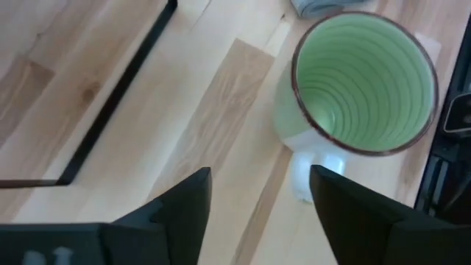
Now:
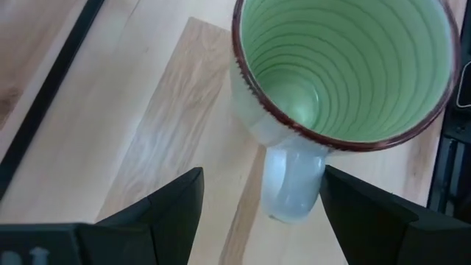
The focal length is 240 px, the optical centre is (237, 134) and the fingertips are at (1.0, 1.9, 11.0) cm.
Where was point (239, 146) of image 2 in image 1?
[267, 146]
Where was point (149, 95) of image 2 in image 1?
[199, 96]
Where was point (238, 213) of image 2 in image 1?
[259, 203]
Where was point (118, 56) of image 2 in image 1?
[177, 65]
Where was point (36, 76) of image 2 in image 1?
[113, 74]
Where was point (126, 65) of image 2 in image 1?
[182, 73]
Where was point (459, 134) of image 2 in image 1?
[445, 154]
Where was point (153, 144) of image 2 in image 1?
[200, 136]
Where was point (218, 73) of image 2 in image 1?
[255, 85]
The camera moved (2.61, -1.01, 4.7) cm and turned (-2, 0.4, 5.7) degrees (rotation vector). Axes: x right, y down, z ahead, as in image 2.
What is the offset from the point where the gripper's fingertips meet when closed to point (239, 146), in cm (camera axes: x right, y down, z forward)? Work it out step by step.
In image 1: (267, 146)
Lens distortion: small
With the camera's turn undone = (267, 146) rotated by (2, -0.4, -5.7) degrees = (266, 135)
Parallax in x = 266 - 239 = 27 px
Pixels from centre = 266 - 237 = 29 px
Depth = (focal length · move right - pixels from centre · move ahead) / parallax = (240 · 2.61 - 29 · 4.7) / 27 = (626.4 - 136.3) / 27 = 490.1 / 27 = 18.2 cm
Right of the camera = (x - centre x) · depth / focal length = (239 - 237) · 18.2 / 240 = 0.2 cm
Down from the camera = (y - centre y) · depth / focal length = (146 - 134) · 18.2 / 240 = 0.9 cm
Offset = (right, down, depth) - fingertips = (0.2, 0.9, 18.2) - (1.0, 1.9, 11.0) = (-0.8, -1.0, 7.2) cm
Is that point where the fingertips would close? no
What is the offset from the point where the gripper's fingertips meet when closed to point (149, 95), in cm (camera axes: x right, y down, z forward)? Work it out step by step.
In image 1: (199, 96)
Lens distortion: small
With the camera's turn undone = (199, 96) rotated by (2, -0.4, -5.7) degrees = (193, 91)
Parallax in x = 193 - 149 = 44 px
Pixels from centre = 193 - 237 = -44 px
Depth = (focal length · move right - pixels from centre · move ahead) / parallax = (240 · 2.61 - (-44) · 4.7) / 44 = (626.4 - (-206.8)) / 44 = 833.2 / 44 = 18.9 cm
Right of the camera = (x - centre x) · depth / focal length = (149 - 237) · 18.9 / 240 = -6.9 cm
Down from the camera = (y - centre y) · depth / focal length = (95 - 134) · 18.9 / 240 = -3.1 cm
Offset = (right, down, depth) - fingertips = (-6.9, -3.1, 18.9) - (1.0, 1.9, 11.0) = (-7.9, -5.0, 7.9) cm
Is that point where the fingertips would close? no
